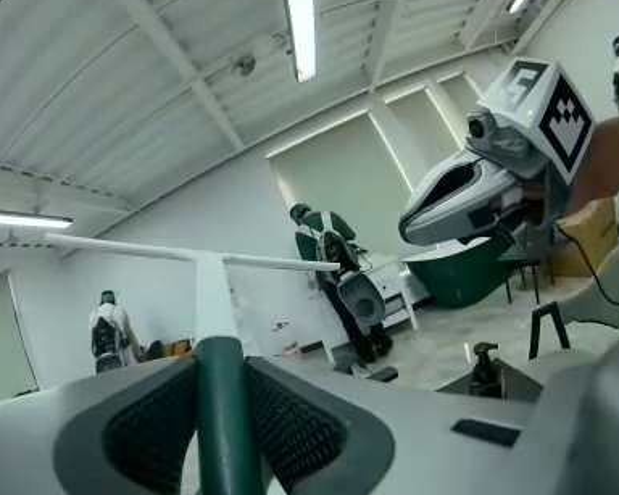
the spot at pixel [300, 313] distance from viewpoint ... 3.3 metres
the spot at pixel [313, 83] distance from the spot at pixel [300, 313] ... 3.0 metres
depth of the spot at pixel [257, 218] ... 3.3 metres
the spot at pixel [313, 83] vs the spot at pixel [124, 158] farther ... the spot at pixel [313, 83]
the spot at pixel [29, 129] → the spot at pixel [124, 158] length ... 1.2 metres
